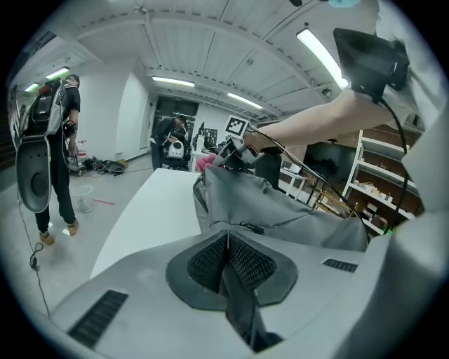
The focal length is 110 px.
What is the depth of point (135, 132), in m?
2.538
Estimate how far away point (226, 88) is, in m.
2.723
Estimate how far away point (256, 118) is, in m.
4.643
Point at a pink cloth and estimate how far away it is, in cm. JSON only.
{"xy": [203, 163], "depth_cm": 36.4}
